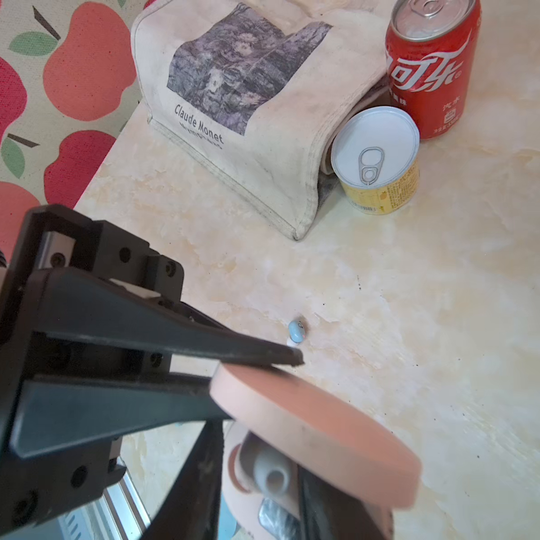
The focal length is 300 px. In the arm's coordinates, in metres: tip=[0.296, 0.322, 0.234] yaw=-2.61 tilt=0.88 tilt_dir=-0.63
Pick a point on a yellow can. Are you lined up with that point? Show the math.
Yellow can: pixel (375, 147)
Going straight down, the gripper lands at: (360, 391)
Error right in the picture ~ 0.042 m
Error up in the picture ~ 0.193 m
Picture right, in the arm's axes = (cos(yaw), sin(yaw)) = (cos(-2.61), sin(-2.61)) = (-0.862, -0.507)
Picture up, in the arm's axes = (-sin(yaw), cos(yaw)) = (0.507, -0.862)
Move = error right * picture right + error up * picture up = 0.042 * (-0.862, -0.507) + 0.193 * (0.507, -0.862) = (0.062, -0.188) m
Target = tip + move = (0.296, 0.322) + (0.062, -0.188) = (0.358, 0.134) m
Length of the move = sqrt(0.062**2 + (-0.188)**2) = 0.198 m
Lined up (within 0.02 m)? 0.198 >= 0.02, so no
